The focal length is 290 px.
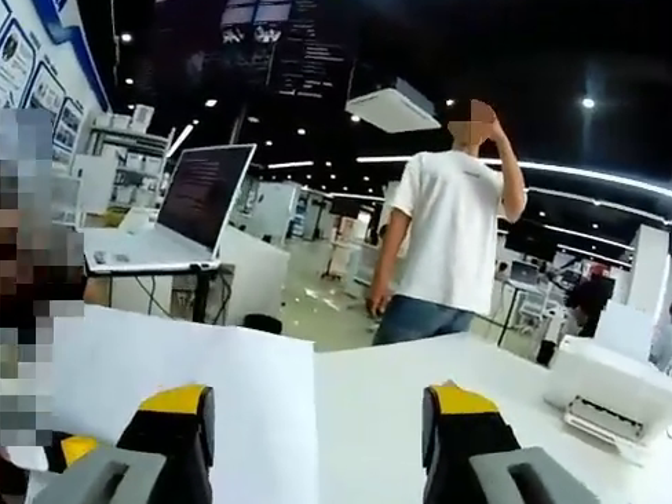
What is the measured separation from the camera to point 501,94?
2352 mm

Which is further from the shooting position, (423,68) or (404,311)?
(423,68)

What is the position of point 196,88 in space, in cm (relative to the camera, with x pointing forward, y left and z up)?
(55.5, 32.6, 39.5)

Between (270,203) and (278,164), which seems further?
(278,164)

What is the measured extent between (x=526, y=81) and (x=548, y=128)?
2.917ft

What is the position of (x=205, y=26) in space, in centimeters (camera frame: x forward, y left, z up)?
(49.3, 30.3, 55.4)

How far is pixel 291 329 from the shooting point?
273.4cm

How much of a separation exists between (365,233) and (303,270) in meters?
1.28

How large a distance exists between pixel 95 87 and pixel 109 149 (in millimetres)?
1199

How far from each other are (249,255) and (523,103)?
309.1 centimetres

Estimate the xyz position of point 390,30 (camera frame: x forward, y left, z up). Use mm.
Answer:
(1991, -517, 1957)

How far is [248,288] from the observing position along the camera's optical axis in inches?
75.87

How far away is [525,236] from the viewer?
2685 millimetres

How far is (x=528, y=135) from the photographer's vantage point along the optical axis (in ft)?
9.46

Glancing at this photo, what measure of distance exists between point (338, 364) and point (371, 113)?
3.29m

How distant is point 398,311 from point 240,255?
3.993ft

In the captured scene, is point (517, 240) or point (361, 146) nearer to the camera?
point (517, 240)

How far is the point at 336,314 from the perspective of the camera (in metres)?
3.55

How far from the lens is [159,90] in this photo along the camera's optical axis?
1.842 ft

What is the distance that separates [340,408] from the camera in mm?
397

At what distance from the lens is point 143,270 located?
404 mm

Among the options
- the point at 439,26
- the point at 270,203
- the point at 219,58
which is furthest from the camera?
the point at 270,203

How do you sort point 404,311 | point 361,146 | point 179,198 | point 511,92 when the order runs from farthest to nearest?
point 361,146 > point 511,92 > point 404,311 > point 179,198
